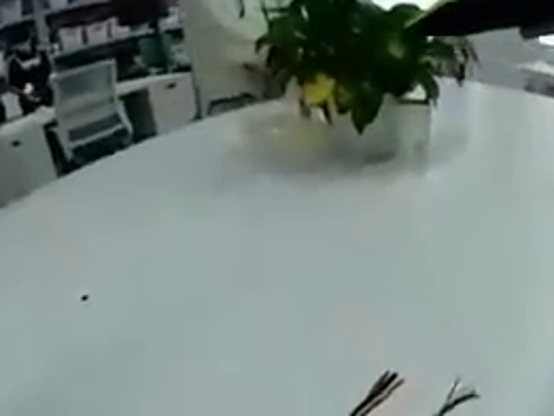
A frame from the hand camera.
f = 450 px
1. Q: distance between the spot at pixel x=393, y=96 and the spot at pixel x=334, y=166? (Unit: centimeters)
17.1 cm
2. How far does the camera sit from the spot at pixel x=393, y=96? (Unit: centimeters)
77.6 cm
3. does the spot at pixel x=334, y=166 sit further than 50 cm away from the lens
Yes
4. I need the depth offset of the spot at pixel x=128, y=281 relative to the spot at pixel x=3, y=359, please. (Unit: centimeters)
11.3 cm
5. Depth reading at the spot at pixel x=501, y=45? (Unit: centimeters)
483.4 cm
6. Which of these is closer to the viewer: the spot at pixel x=181, y=117 or the spot at pixel x=272, y=96?
The spot at pixel x=272, y=96
